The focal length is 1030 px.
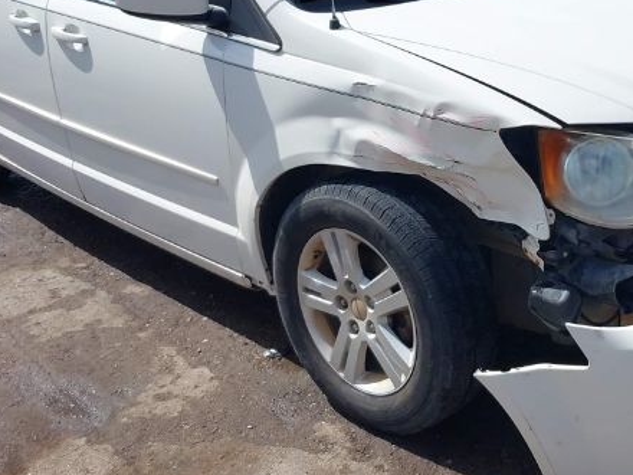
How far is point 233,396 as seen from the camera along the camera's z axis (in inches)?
146

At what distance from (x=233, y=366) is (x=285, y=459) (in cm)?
66

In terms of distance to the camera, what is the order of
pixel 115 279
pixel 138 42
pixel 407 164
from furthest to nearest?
pixel 115 279 > pixel 138 42 > pixel 407 164

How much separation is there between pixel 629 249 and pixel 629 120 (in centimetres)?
33

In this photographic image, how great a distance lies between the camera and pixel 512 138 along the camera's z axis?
2.57 metres

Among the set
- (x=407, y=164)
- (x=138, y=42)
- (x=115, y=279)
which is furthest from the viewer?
(x=115, y=279)

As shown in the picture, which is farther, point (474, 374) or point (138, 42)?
point (138, 42)

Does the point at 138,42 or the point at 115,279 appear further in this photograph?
the point at 115,279

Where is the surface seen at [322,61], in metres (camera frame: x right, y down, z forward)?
(0.02, -0.51, 2.99)

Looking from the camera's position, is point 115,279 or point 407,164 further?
point 115,279

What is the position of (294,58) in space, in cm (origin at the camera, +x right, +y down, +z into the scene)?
(-7, -54, 308)

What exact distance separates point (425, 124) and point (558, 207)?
0.42 metres

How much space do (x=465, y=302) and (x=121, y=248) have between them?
262 cm

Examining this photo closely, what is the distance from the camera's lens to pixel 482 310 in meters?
2.86

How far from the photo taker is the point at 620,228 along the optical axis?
248 centimetres

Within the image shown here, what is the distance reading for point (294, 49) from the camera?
3.08 metres

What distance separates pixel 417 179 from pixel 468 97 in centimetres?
36

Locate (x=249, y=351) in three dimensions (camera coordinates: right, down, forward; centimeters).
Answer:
(-25, 43, 398)

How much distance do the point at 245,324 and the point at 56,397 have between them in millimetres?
759

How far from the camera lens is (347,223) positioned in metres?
3.00

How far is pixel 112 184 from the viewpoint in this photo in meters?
4.14

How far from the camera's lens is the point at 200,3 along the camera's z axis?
10.5 feet

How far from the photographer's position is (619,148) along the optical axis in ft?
8.11
